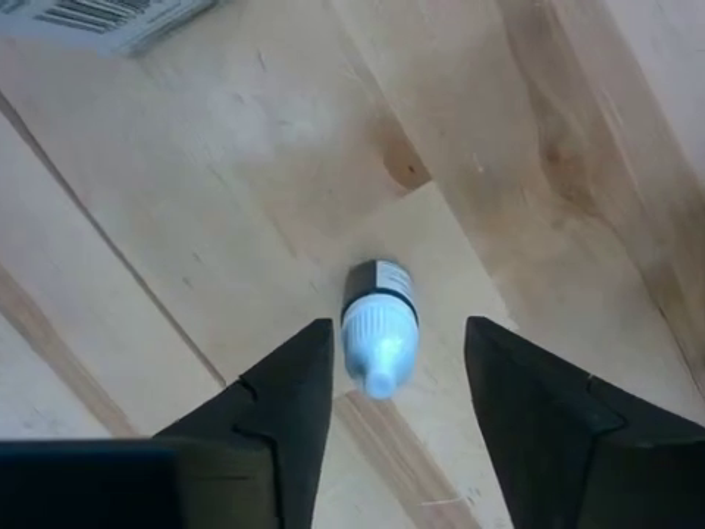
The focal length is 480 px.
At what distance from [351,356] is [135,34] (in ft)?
0.28

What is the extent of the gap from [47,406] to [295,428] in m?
0.13

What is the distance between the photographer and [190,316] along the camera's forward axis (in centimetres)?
14.3

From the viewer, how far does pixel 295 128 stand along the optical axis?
123 millimetres

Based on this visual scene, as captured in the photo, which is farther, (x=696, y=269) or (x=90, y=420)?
(x=90, y=420)

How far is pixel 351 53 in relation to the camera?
11.6 centimetres

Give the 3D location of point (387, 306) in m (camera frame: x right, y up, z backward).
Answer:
(0.008, -0.009, -0.104)

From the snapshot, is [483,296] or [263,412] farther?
[483,296]

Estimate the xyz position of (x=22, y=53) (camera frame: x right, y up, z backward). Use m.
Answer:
(-0.084, 0.054, -0.122)

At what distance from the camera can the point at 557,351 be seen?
13.8cm

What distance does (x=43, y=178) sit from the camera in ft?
0.43

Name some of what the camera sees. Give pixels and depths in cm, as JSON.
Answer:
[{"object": "small white-capped plastic bottle", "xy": [379, 326], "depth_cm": 9.9}]

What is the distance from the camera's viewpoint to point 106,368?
15.0 cm

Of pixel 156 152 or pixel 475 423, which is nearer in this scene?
pixel 156 152

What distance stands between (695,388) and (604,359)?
0.03 m

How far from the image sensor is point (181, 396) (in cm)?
15.2

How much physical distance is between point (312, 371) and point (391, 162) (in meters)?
0.07

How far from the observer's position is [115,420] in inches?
6.18
